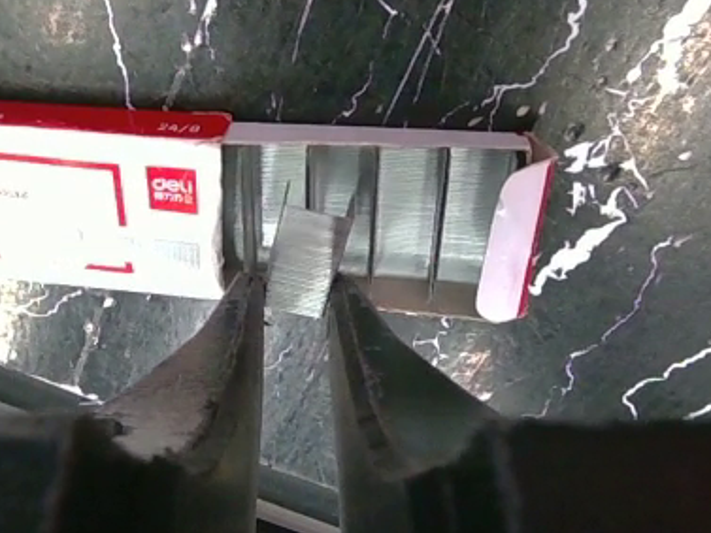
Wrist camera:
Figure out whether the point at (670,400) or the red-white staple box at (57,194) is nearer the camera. The red-white staple box at (57,194)
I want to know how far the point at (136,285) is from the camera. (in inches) 6.2 in
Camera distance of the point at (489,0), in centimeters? 12.5 cm
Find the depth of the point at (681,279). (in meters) 0.158 m
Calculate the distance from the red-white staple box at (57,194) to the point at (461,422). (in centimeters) 10.1 cm
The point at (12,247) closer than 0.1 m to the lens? No
